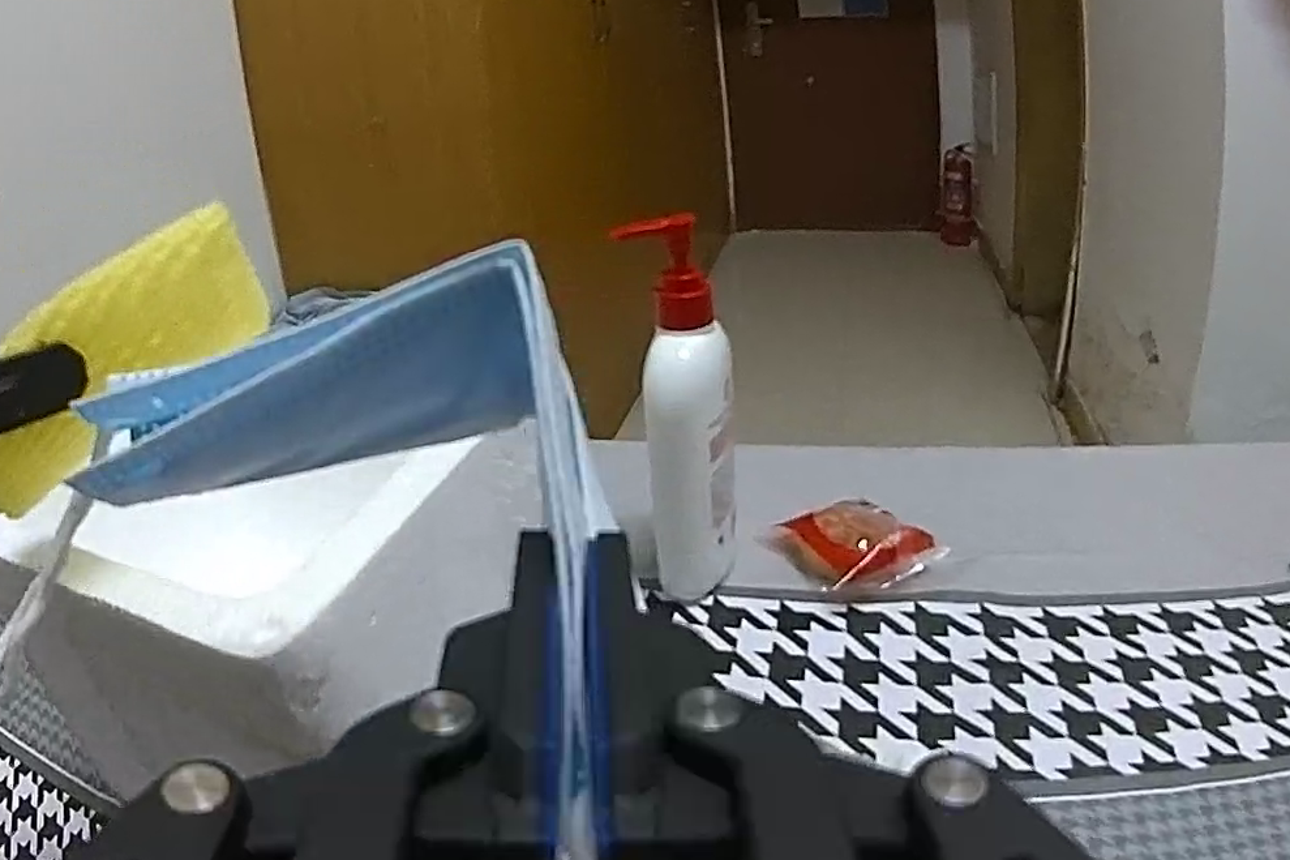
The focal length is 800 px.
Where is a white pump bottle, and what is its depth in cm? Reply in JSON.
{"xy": [689, 450], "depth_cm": 37.8}
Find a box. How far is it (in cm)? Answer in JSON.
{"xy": [256, 607], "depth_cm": 19.0}
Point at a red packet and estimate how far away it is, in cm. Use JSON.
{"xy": [856, 535], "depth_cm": 40.3}
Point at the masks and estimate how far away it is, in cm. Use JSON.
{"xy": [360, 385], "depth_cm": 12.9}
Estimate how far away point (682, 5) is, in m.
2.90
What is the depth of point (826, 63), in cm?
346.6
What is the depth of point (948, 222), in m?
3.34
